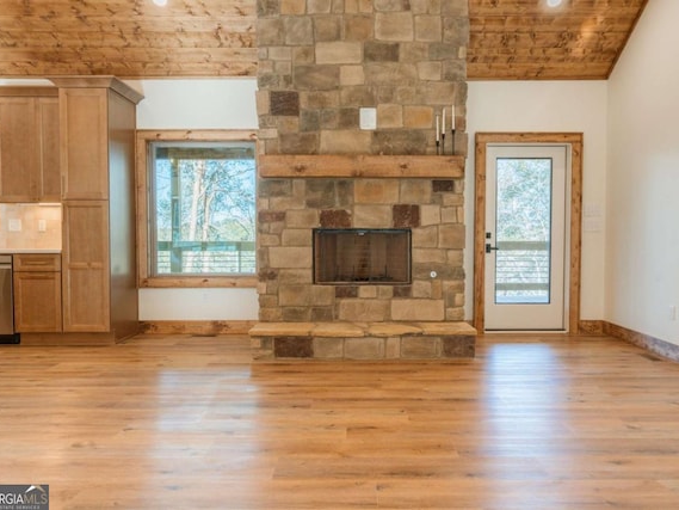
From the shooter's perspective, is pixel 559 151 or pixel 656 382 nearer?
pixel 656 382

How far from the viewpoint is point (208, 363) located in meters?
4.32

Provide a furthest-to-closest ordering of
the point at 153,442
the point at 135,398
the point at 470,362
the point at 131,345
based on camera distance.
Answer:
the point at 131,345 > the point at 470,362 > the point at 135,398 > the point at 153,442

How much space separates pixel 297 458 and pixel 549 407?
1.67m

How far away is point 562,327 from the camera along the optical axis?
18.3 feet

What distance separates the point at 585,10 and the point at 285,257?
12.2ft

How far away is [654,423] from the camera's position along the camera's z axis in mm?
2835

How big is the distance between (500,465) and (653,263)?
326 cm

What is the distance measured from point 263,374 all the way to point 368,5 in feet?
11.1

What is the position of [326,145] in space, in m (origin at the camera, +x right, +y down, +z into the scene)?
(-0.12, -1.01, 4.60)

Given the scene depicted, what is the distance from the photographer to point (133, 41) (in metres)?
5.19

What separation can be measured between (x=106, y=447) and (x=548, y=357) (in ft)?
11.7

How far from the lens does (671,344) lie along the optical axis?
4293 millimetres

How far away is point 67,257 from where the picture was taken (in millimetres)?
4993

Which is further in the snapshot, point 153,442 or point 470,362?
point 470,362

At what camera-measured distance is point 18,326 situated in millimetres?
5051

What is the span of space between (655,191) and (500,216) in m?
1.51

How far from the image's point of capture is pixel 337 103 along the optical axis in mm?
4600

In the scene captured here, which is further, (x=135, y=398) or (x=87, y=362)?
(x=87, y=362)

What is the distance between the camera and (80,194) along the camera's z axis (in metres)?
4.97

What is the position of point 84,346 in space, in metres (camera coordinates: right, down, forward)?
(-2.52, 0.91, 5.02)

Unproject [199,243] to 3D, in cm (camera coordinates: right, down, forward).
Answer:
(-160, -14, 581)

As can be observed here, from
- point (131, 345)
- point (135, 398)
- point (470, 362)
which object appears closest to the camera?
point (135, 398)
